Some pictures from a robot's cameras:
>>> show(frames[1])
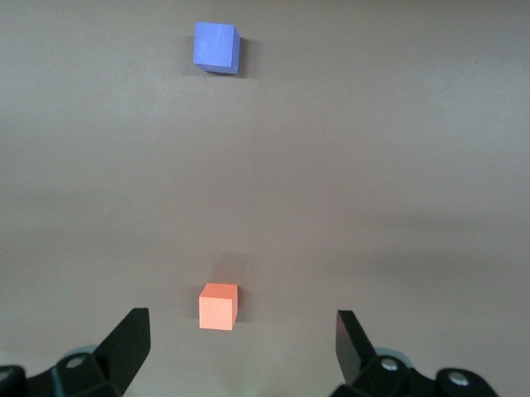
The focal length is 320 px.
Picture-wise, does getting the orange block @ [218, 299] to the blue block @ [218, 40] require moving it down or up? Up.
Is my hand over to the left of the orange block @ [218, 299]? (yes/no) No.
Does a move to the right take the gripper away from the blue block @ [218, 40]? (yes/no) Yes.
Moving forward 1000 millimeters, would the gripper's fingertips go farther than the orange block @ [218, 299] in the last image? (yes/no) Yes.
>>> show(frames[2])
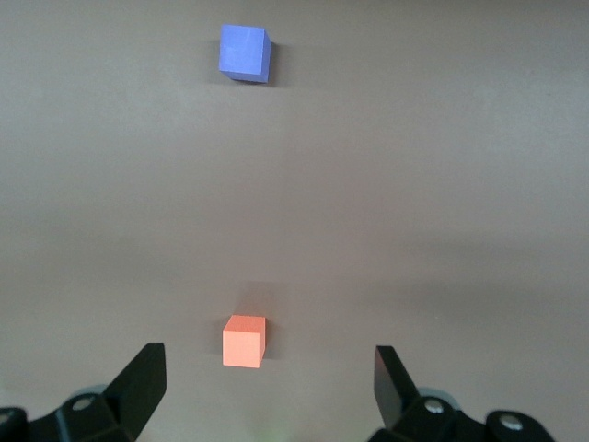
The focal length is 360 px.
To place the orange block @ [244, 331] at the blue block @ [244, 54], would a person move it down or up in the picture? Up.
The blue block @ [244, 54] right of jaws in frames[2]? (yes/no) No.
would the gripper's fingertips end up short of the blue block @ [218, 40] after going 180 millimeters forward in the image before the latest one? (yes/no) Yes.
